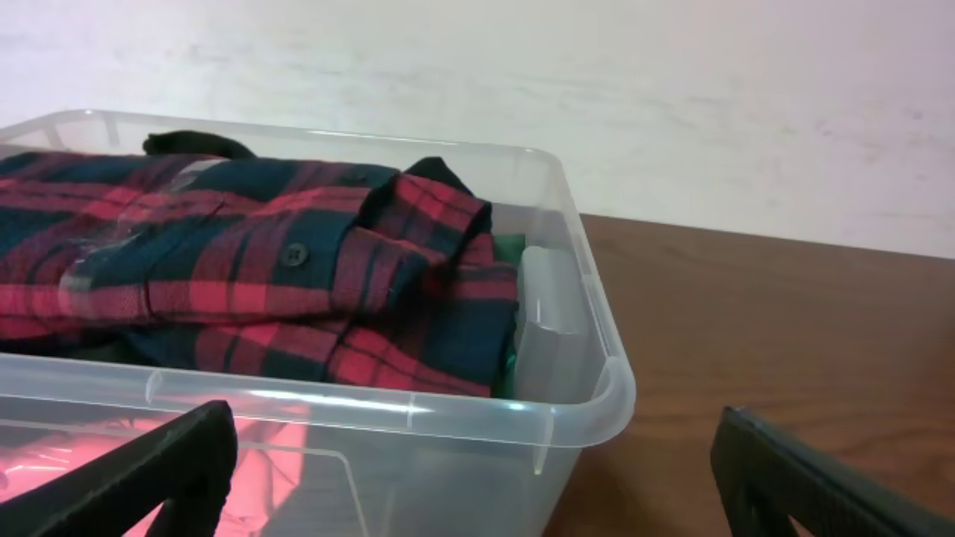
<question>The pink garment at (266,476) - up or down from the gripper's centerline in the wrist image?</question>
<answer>down</answer>
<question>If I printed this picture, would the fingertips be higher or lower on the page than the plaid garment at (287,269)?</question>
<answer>lower</answer>
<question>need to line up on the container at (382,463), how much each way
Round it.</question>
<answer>left by 3 centimetres / down by 6 centimetres</answer>
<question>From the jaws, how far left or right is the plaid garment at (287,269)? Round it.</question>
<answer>left by 7 centimetres</answer>
